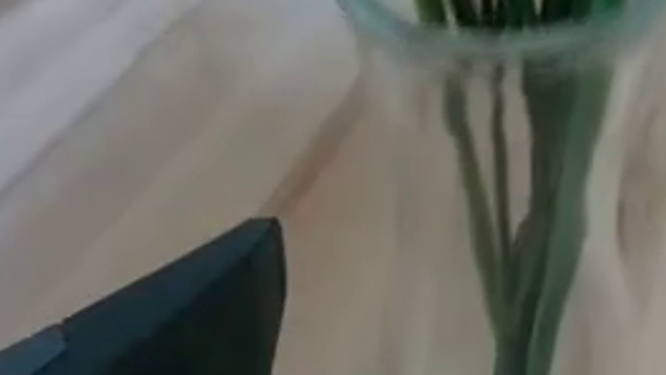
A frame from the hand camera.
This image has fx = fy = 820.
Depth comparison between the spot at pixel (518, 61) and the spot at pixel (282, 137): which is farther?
The spot at pixel (282, 137)
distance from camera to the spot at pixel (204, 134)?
Approximately 0.345 metres
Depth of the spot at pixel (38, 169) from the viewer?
Approximately 0.340 metres
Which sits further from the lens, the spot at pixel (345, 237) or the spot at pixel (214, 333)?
The spot at pixel (345, 237)
